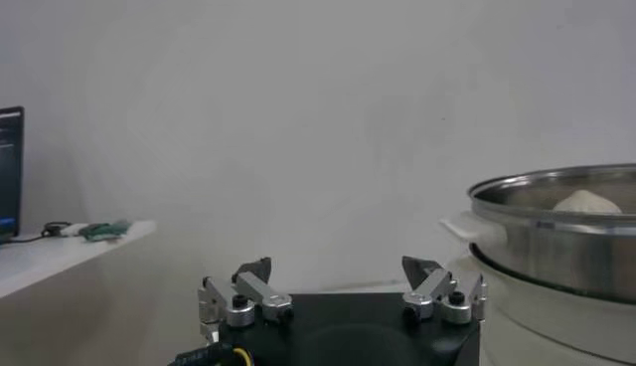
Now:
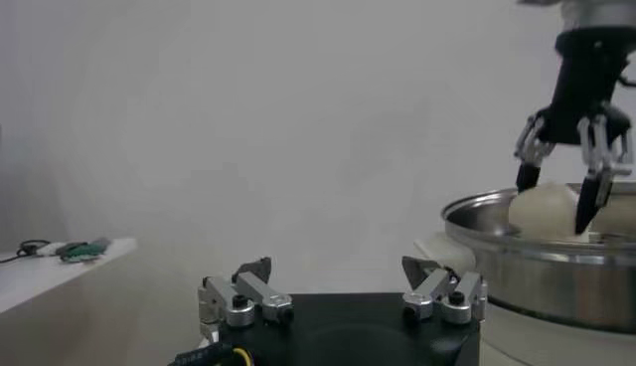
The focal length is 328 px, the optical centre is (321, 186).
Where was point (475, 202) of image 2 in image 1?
[504, 183]
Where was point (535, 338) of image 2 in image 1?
[569, 315]
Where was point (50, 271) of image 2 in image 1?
[74, 248]
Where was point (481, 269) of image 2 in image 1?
[513, 244]
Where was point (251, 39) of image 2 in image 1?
[270, 22]
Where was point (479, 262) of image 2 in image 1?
[510, 237]
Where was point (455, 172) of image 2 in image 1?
[476, 158]
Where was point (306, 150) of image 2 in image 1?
[324, 135]
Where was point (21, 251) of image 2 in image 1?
[45, 231]
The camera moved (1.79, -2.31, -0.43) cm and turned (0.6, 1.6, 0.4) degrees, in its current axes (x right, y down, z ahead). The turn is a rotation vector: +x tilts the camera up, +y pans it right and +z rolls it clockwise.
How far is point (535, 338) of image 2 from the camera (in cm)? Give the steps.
Match in image 1: (569, 315)
Lens distortion: small
With the camera's turn undone = (569, 315) rotated by (-0.6, -1.6, -0.4) degrees = (557, 315)
Shift in y = 315 - 338 = -23 px
Pixels from centre = 315 - 186 = 129 px
Depth = (focal length * move down - pixels from centre * move ahead) / shift = (328 * (-2.31) - 129 * (-0.43)) / (-23) = (-757.68 - (-55.47)) / (-23) = -702.21 / (-23) = 30.5 cm
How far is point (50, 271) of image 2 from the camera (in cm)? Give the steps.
Match in image 1: (74, 248)
Lens distortion: small
With the camera's turn undone = (74, 248) rotated by (-0.6, -1.6, -0.4) degrees = (59, 255)
Shift in y = 255 - 271 = -16 px
Pixels from centre = 255 - 186 = 69 px
Depth = (focal length * move down - pixels from centre * move ahead) / shift = (328 * (-2.31) - 69 * (-0.43)) / (-16) = (-757.68 - (-29.67)) / (-16) = -728.01 / (-16) = 45.5 cm
